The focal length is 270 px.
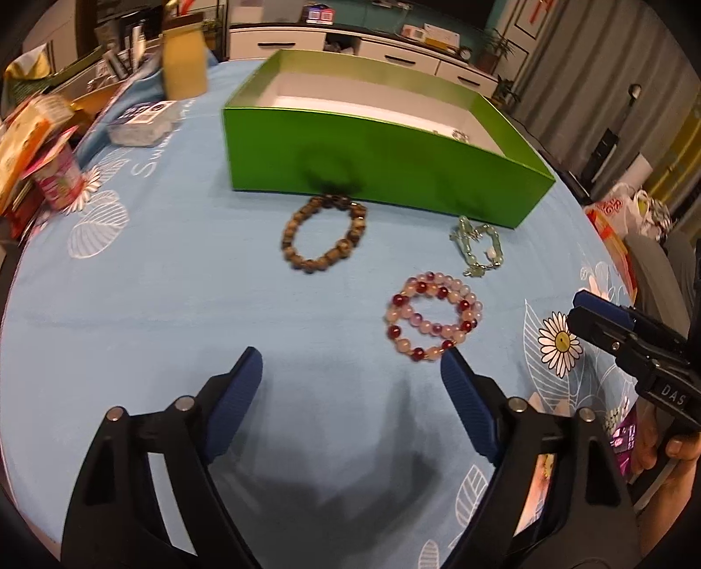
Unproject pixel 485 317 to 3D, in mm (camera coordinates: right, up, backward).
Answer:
(100, -30, -179)

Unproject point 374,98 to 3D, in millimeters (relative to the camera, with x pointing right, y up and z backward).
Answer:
(32, 242, -305)

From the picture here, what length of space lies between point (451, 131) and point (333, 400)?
14.71 inches

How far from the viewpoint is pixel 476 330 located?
0.172 meters

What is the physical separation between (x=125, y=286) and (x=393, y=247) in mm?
195

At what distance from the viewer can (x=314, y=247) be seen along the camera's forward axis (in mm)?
181

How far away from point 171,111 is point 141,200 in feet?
0.436

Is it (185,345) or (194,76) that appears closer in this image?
(185,345)

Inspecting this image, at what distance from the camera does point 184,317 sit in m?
0.137

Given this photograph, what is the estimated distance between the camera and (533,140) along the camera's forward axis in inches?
71.85

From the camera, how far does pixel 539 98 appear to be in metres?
1.650

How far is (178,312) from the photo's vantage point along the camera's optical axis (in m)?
0.138

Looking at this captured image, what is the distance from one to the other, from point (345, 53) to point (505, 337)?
1.984 meters

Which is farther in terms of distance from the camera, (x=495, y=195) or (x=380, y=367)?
(x=495, y=195)

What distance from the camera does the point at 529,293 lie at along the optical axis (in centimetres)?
20.3

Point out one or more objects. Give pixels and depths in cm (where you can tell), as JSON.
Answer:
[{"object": "green box", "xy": [381, 164], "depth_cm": 18.1}, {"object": "pale green bracelet", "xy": [478, 252]}, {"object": "brown bead bracelet", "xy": [324, 239]}, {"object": "pink-and-red bead bracelet", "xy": [432, 322]}]

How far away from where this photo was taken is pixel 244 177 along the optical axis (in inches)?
7.27

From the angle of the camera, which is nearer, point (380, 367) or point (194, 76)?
point (380, 367)
